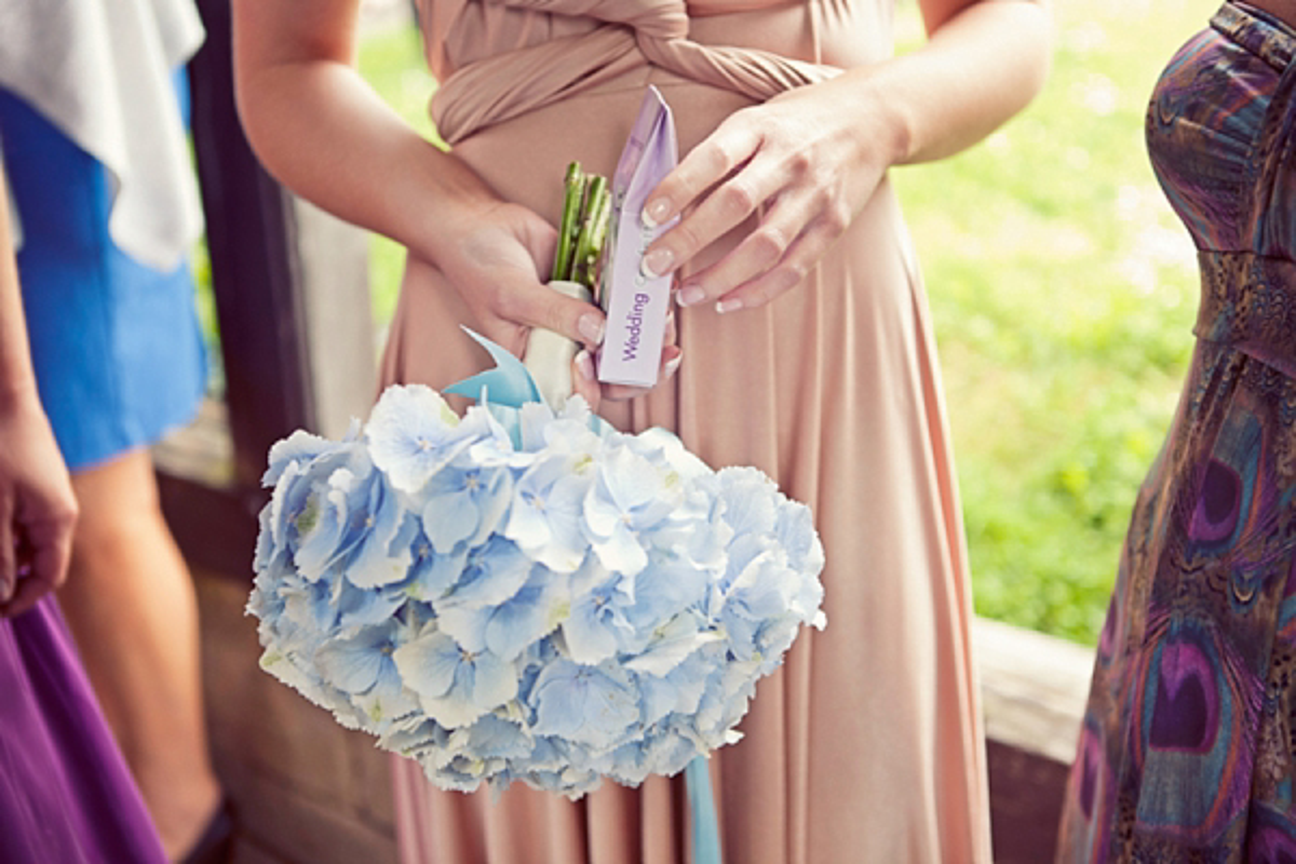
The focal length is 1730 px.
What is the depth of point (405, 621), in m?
0.769
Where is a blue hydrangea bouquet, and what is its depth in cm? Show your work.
Position in the image: (525, 588)
Edges: (258, 549), (819, 623)
Size in the image = sqrt((819 - 258)^2 + (623 - 549)^2) = 566 px
Real size ≈ 25.0 cm
Depth = focal length * real size / size in the image = 1730 * 25.0 / 566 = 76.4 cm
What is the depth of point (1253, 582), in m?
0.872
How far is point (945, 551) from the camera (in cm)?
102.4
